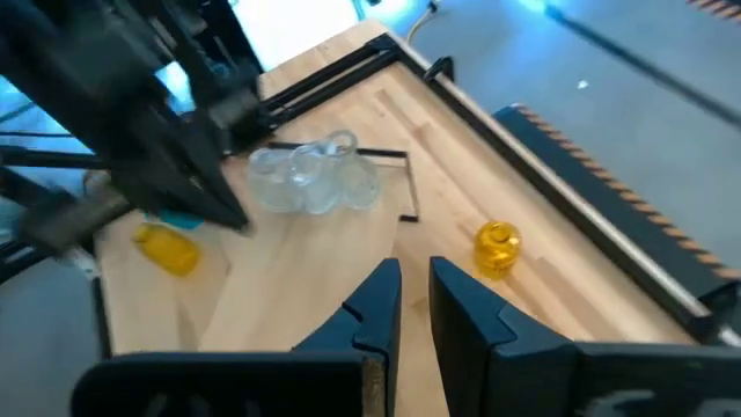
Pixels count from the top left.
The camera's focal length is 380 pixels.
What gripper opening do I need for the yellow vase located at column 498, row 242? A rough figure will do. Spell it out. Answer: Six centimetres
